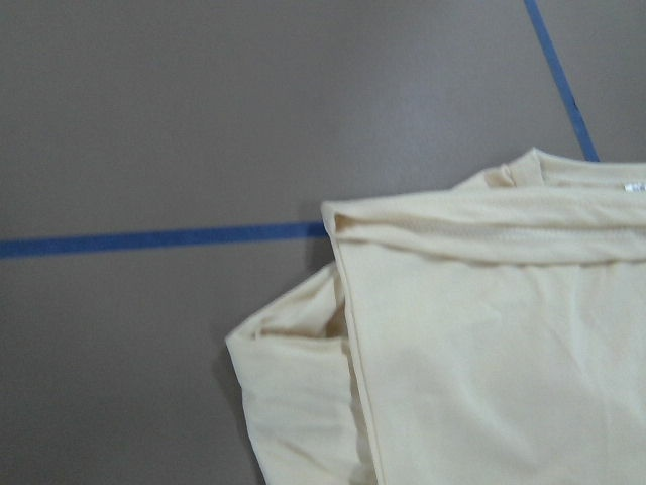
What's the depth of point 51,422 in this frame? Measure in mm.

209 millimeters.

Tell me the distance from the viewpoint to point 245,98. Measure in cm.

28.5 centimeters.

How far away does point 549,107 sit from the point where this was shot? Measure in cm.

31.8 centimeters.

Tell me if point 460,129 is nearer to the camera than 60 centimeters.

Yes.

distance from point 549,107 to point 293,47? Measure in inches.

7.0 inches.

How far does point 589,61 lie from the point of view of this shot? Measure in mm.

339 millimeters.

